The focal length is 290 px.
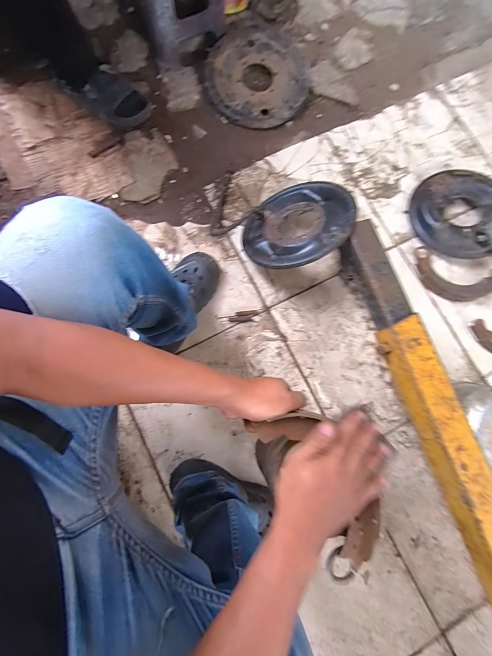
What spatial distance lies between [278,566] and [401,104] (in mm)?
1175

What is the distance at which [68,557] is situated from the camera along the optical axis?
309 mm

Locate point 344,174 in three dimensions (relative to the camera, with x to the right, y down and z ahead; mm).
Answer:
(282, -440, 846)

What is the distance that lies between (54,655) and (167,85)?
1.172m

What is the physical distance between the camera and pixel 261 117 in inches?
33.67

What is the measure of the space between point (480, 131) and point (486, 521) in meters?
1.023

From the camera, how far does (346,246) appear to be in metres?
0.636

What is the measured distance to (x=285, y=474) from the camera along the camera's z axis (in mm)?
332

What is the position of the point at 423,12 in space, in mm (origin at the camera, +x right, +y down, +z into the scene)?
(578, -1029, 962)

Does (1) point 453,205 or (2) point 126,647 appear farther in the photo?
(1) point 453,205

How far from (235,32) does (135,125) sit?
0.423m

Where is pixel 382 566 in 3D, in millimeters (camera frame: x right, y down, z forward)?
(302, 529, 653)

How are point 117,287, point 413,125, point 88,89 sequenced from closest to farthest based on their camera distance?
point 117,287 < point 88,89 < point 413,125

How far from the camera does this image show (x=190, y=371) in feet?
1.036

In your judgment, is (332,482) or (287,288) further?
(287,288)

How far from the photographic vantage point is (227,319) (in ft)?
2.451

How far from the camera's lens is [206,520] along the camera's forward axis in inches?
19.59

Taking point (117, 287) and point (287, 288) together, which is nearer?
point (117, 287)

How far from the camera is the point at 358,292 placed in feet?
2.542

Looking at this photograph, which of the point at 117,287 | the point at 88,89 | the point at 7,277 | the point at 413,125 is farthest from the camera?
the point at 413,125

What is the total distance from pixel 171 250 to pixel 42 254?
20.97 inches

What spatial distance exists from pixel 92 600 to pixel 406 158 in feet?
3.720

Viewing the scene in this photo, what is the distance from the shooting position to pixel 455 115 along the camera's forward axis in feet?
2.896
